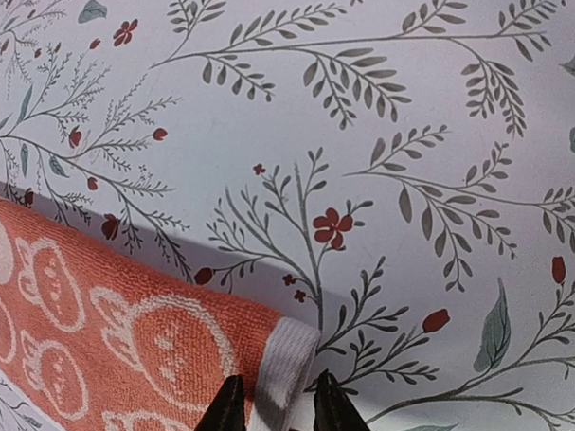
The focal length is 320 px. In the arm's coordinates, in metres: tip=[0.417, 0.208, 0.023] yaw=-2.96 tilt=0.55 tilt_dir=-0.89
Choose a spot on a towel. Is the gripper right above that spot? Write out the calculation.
Towel: pixel (120, 350)
Spot straight below the gripper: (279, 387)
Error right in the image ≈ -0.067 m
Error up in the image ≈ 0.003 m
Image right, in the arm's axes = (cos(yaw), sin(yaw)) = (cos(-2.96), sin(-2.96)) = (-0.984, -0.181)
Image up, in the arm's axes = (-sin(yaw), cos(yaw)) = (0.181, -0.984)
Move = error right · image right + error up · image up = -0.067 · (-0.984, -0.181) + 0.003 · (0.181, -0.984) = (0.066, 0.009) m
New position = tip + move = (0.417, 0.208) + (0.066, 0.009) = (0.483, 0.217) m
Distance to move = √(0.066² + 0.009²) = 0.067 m
Lined up (within 0.02 m)? 0.067 ≥ 0.02, so no
